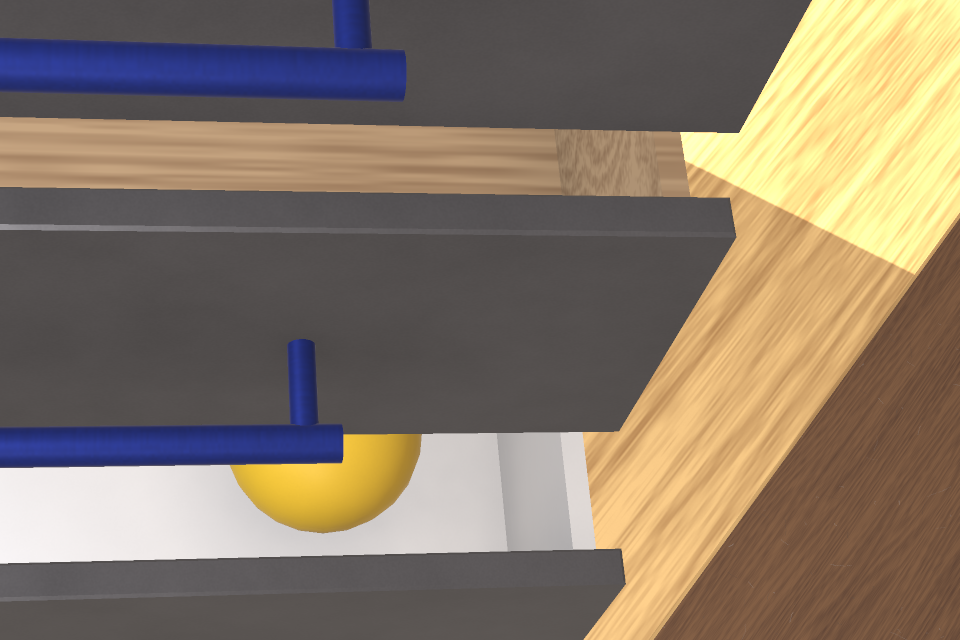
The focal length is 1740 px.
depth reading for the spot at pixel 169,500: 0.682 meters
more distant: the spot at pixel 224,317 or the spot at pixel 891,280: The spot at pixel 891,280
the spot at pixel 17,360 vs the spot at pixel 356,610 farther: The spot at pixel 356,610
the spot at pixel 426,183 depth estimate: 0.598 meters
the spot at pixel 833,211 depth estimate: 0.987 meters
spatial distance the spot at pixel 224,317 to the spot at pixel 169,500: 0.228 meters
